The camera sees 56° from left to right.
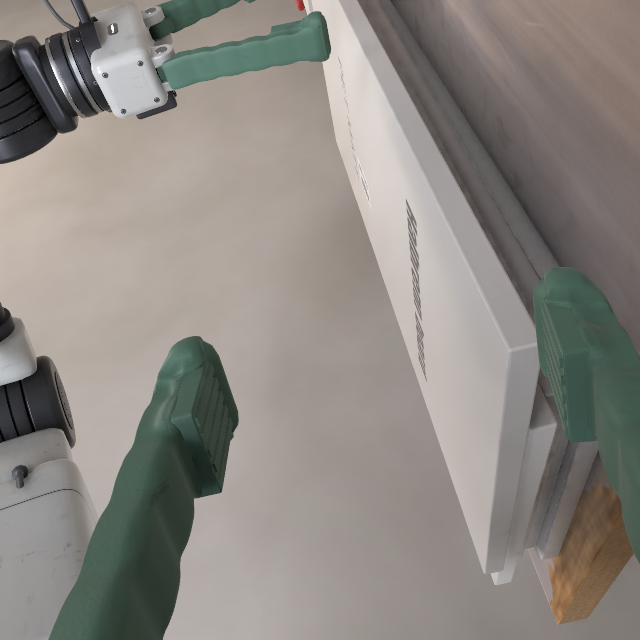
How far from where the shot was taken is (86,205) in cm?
158.3

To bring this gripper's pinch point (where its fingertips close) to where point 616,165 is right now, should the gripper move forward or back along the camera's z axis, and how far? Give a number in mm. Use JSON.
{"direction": "forward", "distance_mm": 142}

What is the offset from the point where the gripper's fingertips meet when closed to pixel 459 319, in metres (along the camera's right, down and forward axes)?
(0.070, -0.011, 0.194)

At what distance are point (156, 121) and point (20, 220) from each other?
49.7 cm

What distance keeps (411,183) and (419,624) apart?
65.8 centimetres

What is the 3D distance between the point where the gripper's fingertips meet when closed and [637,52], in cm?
21.2

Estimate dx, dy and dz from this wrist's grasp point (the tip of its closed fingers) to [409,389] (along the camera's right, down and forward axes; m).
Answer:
(0.143, 0.113, 0.884)

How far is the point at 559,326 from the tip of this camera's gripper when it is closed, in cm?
5.4

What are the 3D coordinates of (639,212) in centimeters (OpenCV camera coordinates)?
(16.4, -5.5, 30.7)

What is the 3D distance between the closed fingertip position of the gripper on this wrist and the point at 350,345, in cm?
96.9

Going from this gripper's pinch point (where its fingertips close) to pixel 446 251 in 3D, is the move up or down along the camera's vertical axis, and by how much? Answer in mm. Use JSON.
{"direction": "up", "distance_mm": 52}

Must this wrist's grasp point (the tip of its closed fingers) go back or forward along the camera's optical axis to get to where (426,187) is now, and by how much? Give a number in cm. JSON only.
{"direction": "forward", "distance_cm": 19.6}

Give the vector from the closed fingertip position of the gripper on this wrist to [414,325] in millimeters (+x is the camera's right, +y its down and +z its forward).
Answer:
(76, -5, 408)

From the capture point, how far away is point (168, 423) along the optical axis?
0.475 feet

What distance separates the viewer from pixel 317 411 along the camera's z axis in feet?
3.489

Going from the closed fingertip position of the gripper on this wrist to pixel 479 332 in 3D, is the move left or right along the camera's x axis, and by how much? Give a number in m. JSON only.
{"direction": "right", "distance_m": 0.071}

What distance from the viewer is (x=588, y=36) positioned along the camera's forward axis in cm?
31.4

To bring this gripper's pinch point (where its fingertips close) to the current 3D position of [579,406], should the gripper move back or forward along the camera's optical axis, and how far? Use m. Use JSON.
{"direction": "back", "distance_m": 0.040}

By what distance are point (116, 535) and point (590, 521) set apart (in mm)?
475

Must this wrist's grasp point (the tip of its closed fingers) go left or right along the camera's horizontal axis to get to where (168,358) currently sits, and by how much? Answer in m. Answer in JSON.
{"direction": "left", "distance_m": 0.060}
